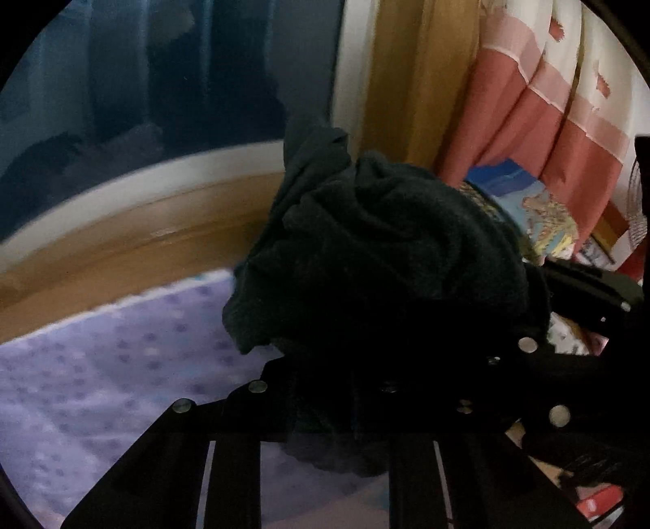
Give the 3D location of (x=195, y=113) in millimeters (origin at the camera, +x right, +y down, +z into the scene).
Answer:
(-172, -220, 257)

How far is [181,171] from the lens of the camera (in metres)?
0.268

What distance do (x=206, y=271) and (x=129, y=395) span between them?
0.568ft

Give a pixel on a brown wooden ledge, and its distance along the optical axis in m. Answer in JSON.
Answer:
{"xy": [141, 244], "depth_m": 0.225}

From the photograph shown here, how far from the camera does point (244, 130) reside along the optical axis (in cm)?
29.4

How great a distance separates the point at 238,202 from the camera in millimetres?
276

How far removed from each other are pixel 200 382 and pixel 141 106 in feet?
1.195

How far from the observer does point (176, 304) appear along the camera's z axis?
0.251m

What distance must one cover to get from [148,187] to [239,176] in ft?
0.419

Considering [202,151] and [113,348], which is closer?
[113,348]

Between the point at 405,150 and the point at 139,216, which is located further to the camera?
the point at 405,150

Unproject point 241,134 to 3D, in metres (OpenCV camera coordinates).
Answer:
(-0.111, -0.195, 0.295)

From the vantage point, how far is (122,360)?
19.7cm

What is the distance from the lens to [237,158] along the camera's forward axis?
0.965 feet

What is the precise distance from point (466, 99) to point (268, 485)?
63.3 cm

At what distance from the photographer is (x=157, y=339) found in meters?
0.222

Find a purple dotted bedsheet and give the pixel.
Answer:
[101, 366]

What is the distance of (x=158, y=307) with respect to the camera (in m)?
0.244
